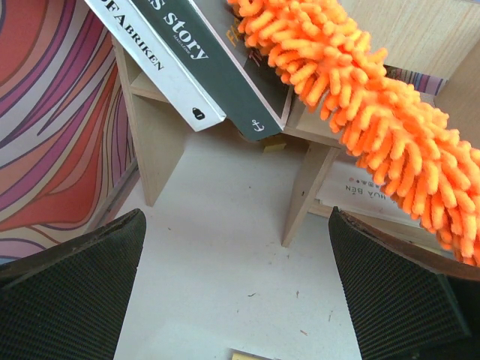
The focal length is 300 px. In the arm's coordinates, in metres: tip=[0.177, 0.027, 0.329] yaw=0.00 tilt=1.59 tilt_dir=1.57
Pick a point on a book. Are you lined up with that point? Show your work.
Book: pixel (121, 18)
Where the gripper would land, going straight down: (209, 350)
Offset right in the image ≈ -0.093 m
Offset up in the image ≈ 0.157 m
Image right, in the arm's axes = (cos(yaw), sin(yaw)) = (cos(0.00), sin(0.00)) = (1.000, 0.000)
Image up, in the arm's axes = (-sin(yaw), cos(yaw)) = (0.000, 1.000)
Move = offset right * image right + offset up * image up = -0.093 * (1.000, 0.000) + 0.157 * (0.000, 1.000) = (-0.093, 0.157) m
Goal = tip + move = (0.177, 0.027) + (-0.093, 0.157) = (0.084, 0.184) m
Distance to move = sqrt((-0.093)^2 + 0.157^2) = 0.182 m
Lined up (within 0.02 m)? 0.182 >= 0.02, so no
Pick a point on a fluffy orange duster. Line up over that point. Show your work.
Fluffy orange duster: pixel (425, 168)
Where the gripper would land, going straight down: (209, 350)
Offset right in the image ≈ 0.124 m
Offset up in the image ≈ 0.046 m
Image right, in the arm's axes = (cos(yaw), sin(yaw)) = (cos(0.00), sin(0.00)) = (1.000, 0.000)
Image up, in the arm's axes = (-sin(yaw), cos(yaw)) = (0.000, 1.000)
Move = offset right * image right + offset up * image up = 0.124 * (1.000, 0.000) + 0.046 * (0.000, 1.000) = (0.124, 0.046) m
Goal = tip + move = (0.177, 0.027) + (0.124, 0.046) = (0.301, 0.073) m
Distance to move = sqrt(0.124^2 + 0.046^2) = 0.132 m
Lined up already (within 0.02 m)? 0.132 >= 0.02, so no
